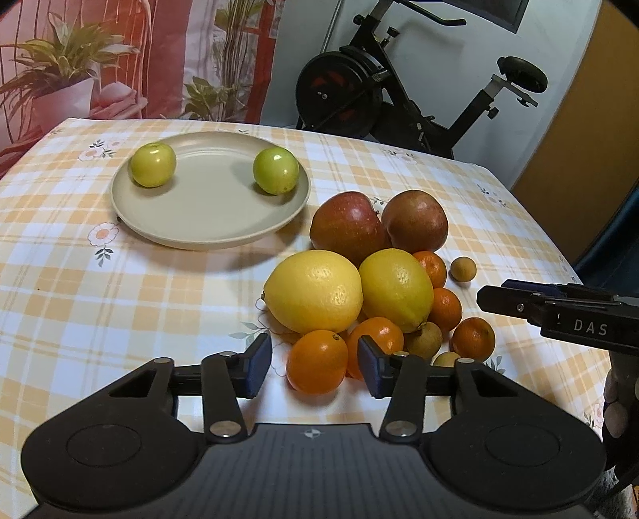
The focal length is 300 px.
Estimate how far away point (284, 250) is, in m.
0.256
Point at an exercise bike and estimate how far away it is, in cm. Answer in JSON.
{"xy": [340, 85], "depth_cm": 117.9}
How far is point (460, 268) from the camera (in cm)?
27.1
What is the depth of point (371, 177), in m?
0.383
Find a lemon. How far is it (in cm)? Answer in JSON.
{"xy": [314, 290], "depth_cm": 17.7}
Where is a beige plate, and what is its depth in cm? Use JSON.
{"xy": [211, 204], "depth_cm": 26.8}
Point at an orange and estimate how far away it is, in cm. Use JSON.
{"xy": [318, 359], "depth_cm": 14.9}
